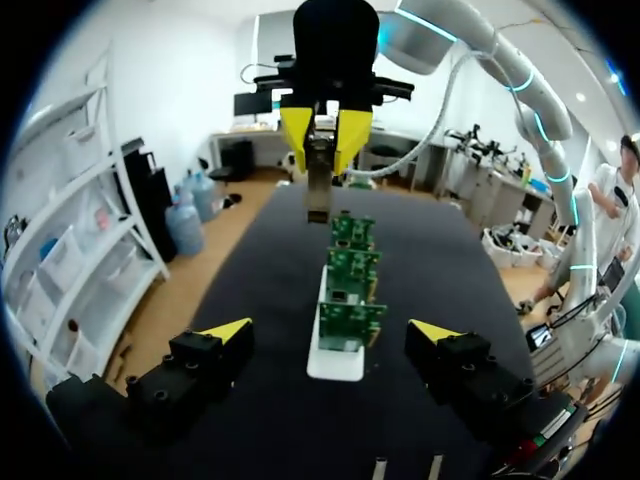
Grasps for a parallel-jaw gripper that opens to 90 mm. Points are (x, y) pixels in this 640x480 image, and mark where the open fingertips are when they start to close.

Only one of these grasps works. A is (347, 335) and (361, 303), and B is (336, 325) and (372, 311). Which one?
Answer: A

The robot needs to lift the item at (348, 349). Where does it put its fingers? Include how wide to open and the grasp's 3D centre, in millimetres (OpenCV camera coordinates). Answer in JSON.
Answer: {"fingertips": [[312, 310], [386, 320]], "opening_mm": 79, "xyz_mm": [22, 74, 210]}

